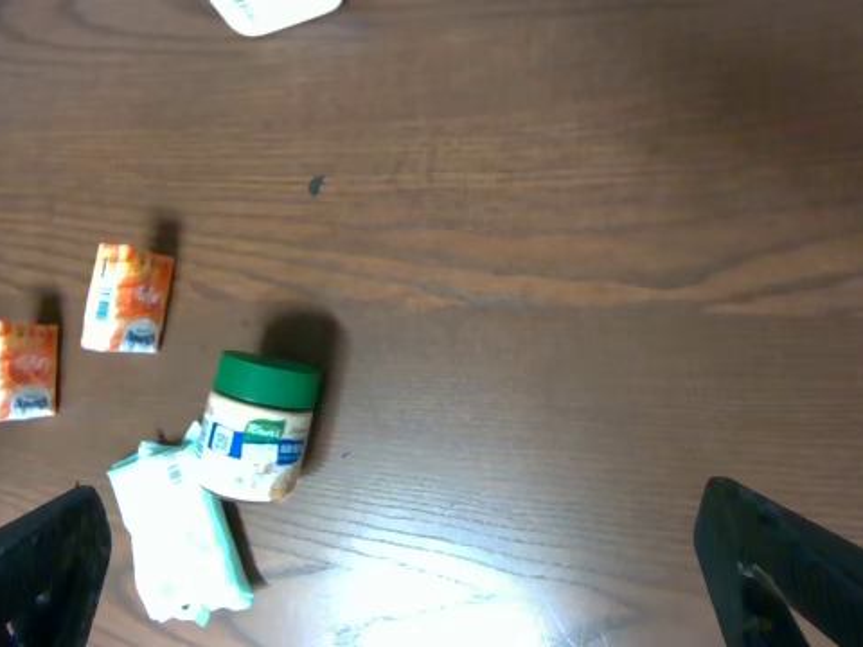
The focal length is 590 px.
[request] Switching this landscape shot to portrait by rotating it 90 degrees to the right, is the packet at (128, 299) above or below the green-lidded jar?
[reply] above
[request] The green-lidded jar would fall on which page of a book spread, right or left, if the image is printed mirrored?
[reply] right
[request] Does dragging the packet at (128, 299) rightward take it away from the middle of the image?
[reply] no
